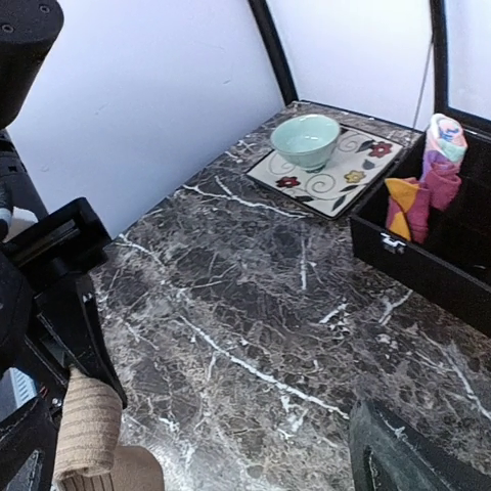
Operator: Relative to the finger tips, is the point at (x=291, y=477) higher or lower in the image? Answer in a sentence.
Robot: In the image, the point at (x=291, y=477) appears lower than the finger tips.
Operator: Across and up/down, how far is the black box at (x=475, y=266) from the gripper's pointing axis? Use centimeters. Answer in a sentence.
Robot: Move 31.7 centimetres to the right and 7.4 centimetres down.
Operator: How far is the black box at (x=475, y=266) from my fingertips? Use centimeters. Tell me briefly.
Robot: Something like 39.5 centimetres.
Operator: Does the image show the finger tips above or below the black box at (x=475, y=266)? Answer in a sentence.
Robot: In the image, the finger tips are below the black box at (x=475, y=266).
